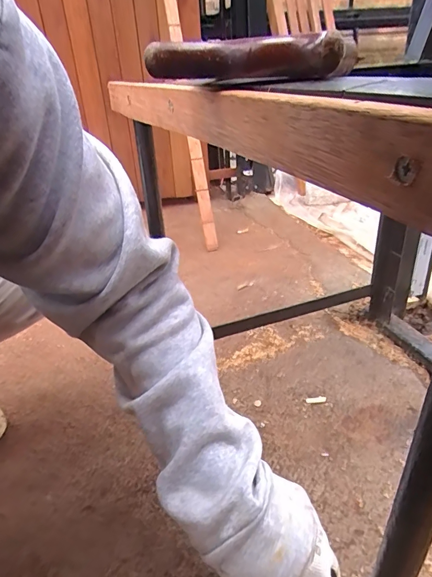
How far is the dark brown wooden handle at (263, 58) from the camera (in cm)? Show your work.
Edges: (145, 66), (357, 53)
Actual span ≈ 11.0 cm
Span in pixels = √((357 - 145)² + (66 - 53)²) = 212 px
Focal length ≈ 400 px
Depth = focal length × actual span / span in pixels = 400 × 11.0 / 212 = 20.8 cm
